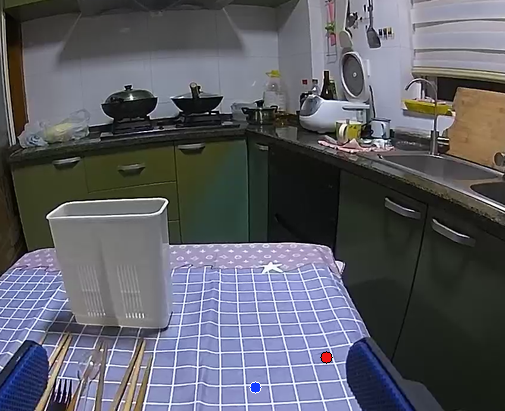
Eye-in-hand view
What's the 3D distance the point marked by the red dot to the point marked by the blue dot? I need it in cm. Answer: 9.5 cm
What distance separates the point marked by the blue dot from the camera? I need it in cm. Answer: 34.9 cm
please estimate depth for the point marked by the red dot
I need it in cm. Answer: 39.5 cm
